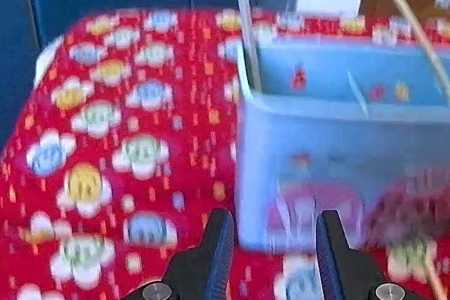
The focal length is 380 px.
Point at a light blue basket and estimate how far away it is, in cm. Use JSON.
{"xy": [353, 129], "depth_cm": 16.6}
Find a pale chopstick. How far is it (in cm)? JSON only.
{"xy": [425, 43], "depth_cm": 21.5}
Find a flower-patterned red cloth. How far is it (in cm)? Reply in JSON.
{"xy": [117, 162], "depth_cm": 25.6}
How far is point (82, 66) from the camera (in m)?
0.34
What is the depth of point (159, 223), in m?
0.24
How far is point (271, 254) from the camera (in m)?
0.22
